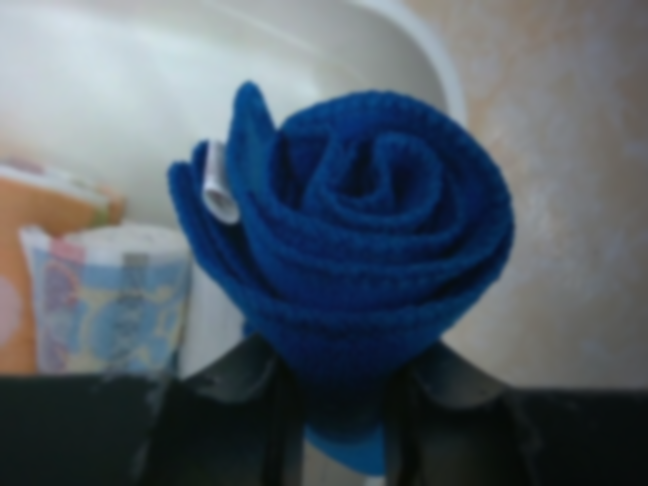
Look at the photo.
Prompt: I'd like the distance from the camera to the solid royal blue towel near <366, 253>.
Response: 84 millimetres

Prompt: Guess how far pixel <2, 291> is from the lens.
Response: 215 millimetres

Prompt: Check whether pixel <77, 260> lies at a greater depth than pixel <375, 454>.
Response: yes

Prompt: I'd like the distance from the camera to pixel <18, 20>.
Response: 234 millimetres

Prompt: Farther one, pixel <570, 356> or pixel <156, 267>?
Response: pixel <570, 356>

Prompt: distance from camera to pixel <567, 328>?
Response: 286 millimetres

